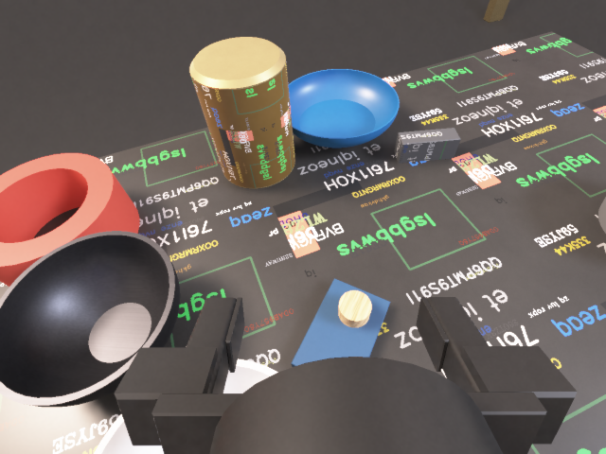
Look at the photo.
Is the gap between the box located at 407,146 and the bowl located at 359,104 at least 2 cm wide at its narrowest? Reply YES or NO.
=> NO
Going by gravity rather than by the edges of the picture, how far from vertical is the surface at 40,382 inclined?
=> ~30 degrees
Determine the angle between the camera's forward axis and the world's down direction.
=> ~37 degrees
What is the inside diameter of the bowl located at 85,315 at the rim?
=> ~10 cm
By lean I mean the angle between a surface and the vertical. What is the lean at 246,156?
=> ~0 degrees
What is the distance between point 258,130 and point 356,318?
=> ~16 cm
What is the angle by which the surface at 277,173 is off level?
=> ~90 degrees
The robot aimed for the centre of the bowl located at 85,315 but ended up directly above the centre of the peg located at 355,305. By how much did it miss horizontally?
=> ~17 cm
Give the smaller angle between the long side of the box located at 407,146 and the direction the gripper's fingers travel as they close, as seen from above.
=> ~4 degrees
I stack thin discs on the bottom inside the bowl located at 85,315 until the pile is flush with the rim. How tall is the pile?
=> ~5 cm
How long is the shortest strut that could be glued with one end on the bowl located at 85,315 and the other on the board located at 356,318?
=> ~8 cm
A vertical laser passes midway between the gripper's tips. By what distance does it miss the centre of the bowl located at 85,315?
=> ~15 cm
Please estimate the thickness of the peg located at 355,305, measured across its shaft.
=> ~2 cm
